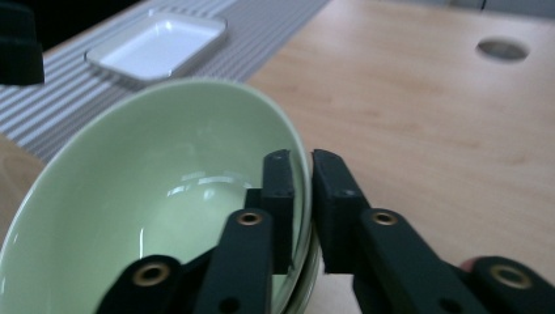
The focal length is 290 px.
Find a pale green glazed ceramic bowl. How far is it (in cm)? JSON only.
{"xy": [135, 194], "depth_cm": 16.2}
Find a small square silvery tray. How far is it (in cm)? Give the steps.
Position in the image: (149, 55)
Opposite edges: (113, 74), (211, 18)
Size in the image = sqrt((211 - 113)**2 + (74 - 18)**2) = 113 px
Physical size ~ 15.2 cm
Depth = focal length * physical size / size in the image = 290 * 15.2 / 113 = 39.0 cm
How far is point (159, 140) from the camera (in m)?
0.158
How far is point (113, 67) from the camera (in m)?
0.343
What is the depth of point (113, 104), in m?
0.320
